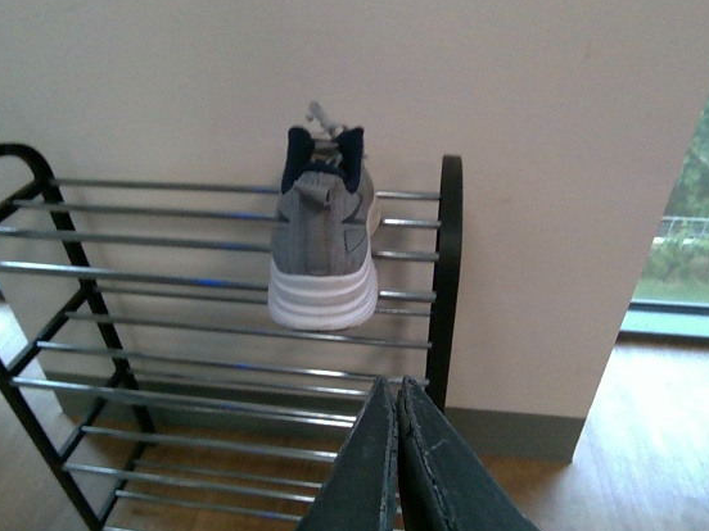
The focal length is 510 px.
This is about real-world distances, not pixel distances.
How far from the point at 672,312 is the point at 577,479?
549 millimetres

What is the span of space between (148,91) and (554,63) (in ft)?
1.37

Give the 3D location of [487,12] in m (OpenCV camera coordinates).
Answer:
(0.122, -0.232, 0.471)

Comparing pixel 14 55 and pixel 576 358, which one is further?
pixel 576 358

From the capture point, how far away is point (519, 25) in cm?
47.5

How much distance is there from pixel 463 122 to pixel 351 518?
0.51 m

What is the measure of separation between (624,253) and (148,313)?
0.65m

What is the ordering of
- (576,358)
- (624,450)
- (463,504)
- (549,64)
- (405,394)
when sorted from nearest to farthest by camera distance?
(463,504), (405,394), (549,64), (576,358), (624,450)

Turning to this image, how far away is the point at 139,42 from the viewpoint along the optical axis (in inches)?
20.67

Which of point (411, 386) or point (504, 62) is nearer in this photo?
point (411, 386)

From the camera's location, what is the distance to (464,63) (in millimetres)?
499

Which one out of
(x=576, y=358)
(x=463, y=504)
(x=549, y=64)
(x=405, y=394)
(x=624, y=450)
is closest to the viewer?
(x=463, y=504)

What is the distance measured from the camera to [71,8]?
51.4 cm

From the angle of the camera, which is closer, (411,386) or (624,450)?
(411,386)

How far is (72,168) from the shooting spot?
2.040 ft

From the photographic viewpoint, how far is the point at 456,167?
44.7 centimetres

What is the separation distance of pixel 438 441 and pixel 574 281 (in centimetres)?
61.0

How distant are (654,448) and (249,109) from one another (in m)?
0.90

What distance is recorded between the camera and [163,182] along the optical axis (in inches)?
23.07

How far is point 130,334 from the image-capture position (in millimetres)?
789

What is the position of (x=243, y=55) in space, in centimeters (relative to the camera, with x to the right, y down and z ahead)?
(-11.2, -21.1, 51.8)

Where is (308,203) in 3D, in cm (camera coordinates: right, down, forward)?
(-2.8, -3.9, 32.1)

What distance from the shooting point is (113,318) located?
698 mm
